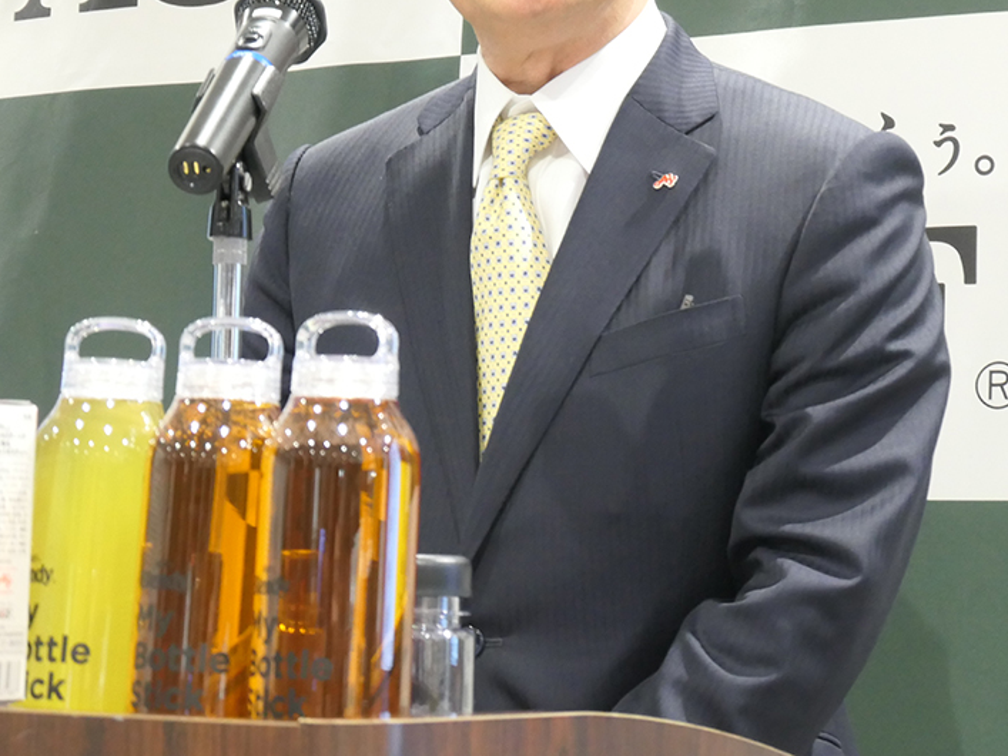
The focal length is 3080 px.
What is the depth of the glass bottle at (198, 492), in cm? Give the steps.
Edge pixels: (223, 318), (193, 716)
Actual span ≈ 19.5 cm
Span in the image = sqrt((223 - 193)^2 + (716 - 318)^2) = 399 px
Distance from the camera = focal length * actual span / span in the image = 3080 * 19.5 / 399 = 150.5 cm
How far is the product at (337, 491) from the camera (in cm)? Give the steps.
Edge pixels: (353, 311), (332, 718)
Actual span ≈ 19.4 cm
Span in the image = sqrt((353 - 332)^2 + (718 - 311)^2) = 408 px
Distance from the camera = focal length * actual span / span in the image = 3080 * 19.4 / 408 = 146.5 cm
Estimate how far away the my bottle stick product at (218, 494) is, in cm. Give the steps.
Edge pixels: (224, 317), (193, 715)
Actual span ≈ 19.5 cm
Span in the image = sqrt((224 - 193)^2 + (715 - 317)^2) = 399 px
Distance from the camera = focal length * actual span / span in the image = 3080 * 19.5 / 399 = 150.5 cm
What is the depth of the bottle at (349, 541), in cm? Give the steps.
Edge pixels: (354, 310), (331, 718)
Actual span ≈ 19.4 cm
Span in the image = sqrt((354 - 331)^2 + (718 - 310)^2) = 409 px
Distance from the camera = focal length * actual span / span in the image = 3080 * 19.4 / 409 = 146.1 cm
